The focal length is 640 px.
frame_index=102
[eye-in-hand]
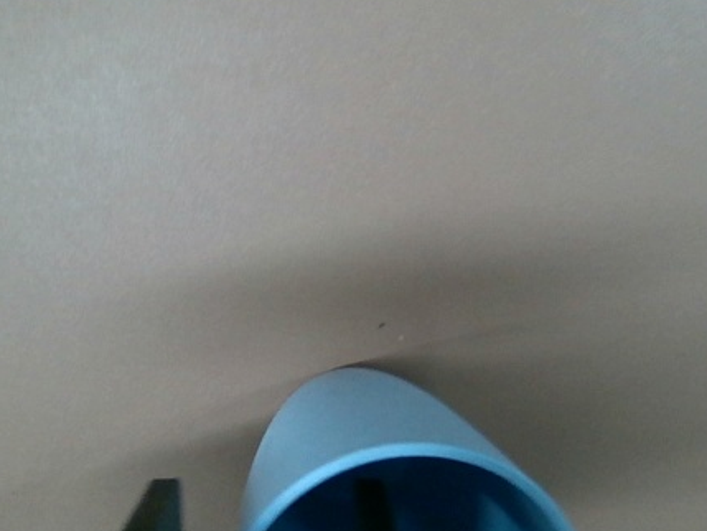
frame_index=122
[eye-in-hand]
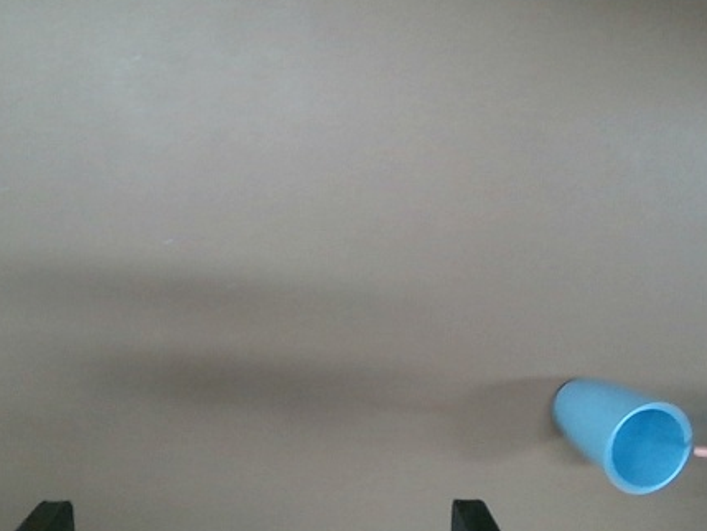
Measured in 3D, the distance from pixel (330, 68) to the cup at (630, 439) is 42 cm.
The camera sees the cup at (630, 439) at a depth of 59 cm.
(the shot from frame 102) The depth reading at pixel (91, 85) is 20 cm.
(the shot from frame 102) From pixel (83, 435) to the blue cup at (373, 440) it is 13 cm.
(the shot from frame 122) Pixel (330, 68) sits 52 cm from the camera.
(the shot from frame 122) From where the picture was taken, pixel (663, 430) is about 56 cm away.
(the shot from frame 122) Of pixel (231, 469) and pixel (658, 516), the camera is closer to pixel (231, 469).
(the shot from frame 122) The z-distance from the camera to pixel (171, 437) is 55 cm.
